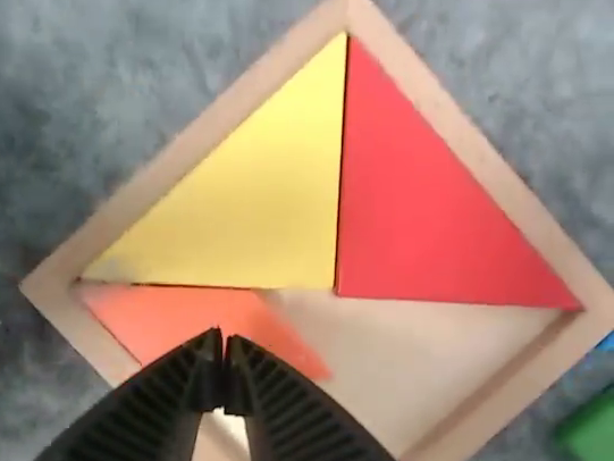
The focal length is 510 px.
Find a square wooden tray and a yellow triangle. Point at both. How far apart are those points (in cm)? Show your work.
Square wooden tray: at (447, 117), depth ~ 14.0 cm
Yellow triangle: at (251, 214), depth ~ 14.0 cm
Offset across the image ~ 5.9 cm
Depth offset = 14.0 - 14.0 = 0.0 cm
Distance = sqrt(offset across the image**2 + depth offset**2) = sqrt(5.9**2 + 0.0**2) = 5.9 cm
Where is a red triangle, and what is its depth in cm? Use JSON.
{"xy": [410, 209], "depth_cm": 14.1}
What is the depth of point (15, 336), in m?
0.15
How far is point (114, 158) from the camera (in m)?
0.15
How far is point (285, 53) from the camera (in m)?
0.14
